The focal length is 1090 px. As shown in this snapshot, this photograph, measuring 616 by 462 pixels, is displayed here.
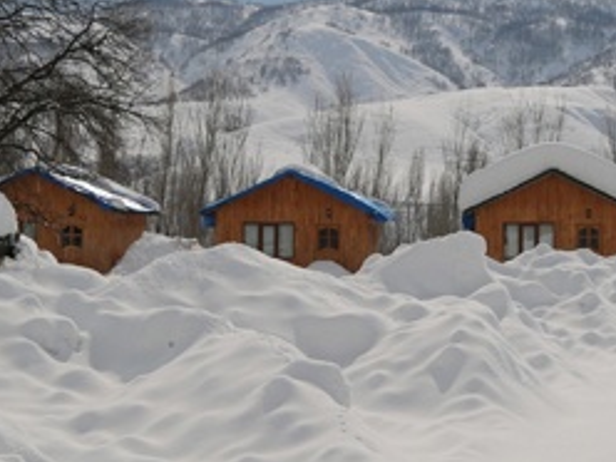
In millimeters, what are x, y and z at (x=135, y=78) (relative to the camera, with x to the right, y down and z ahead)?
(-4154, -3740, 27357)

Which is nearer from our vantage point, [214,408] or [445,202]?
[214,408]

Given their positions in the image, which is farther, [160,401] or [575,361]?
[575,361]

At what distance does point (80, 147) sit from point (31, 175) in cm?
1039

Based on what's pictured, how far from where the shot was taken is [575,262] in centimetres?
2345

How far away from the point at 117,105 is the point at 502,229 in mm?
12763

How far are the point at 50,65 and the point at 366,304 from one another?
1433 cm

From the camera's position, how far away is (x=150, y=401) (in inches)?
385

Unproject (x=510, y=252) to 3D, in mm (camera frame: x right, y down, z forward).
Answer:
(6133, 659, 32835)

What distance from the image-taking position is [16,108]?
2725cm

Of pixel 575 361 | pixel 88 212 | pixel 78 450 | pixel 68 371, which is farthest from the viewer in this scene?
pixel 88 212

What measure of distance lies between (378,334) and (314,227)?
2299 centimetres

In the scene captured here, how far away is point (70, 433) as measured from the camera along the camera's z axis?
895 centimetres

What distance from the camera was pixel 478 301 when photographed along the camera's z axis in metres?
15.4

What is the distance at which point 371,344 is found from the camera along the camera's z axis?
12.0 meters

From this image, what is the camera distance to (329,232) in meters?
35.1

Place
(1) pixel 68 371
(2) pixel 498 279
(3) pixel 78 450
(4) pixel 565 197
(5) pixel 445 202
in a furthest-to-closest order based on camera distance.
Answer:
(5) pixel 445 202, (4) pixel 565 197, (2) pixel 498 279, (1) pixel 68 371, (3) pixel 78 450

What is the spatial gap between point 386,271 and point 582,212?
16951 millimetres

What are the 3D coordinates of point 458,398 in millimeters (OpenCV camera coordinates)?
(1406, 1567, 10227)

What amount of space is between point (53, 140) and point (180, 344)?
16.7 metres

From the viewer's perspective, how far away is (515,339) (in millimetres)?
13588

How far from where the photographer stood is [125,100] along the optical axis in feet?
86.7

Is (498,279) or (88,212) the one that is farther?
(88,212)
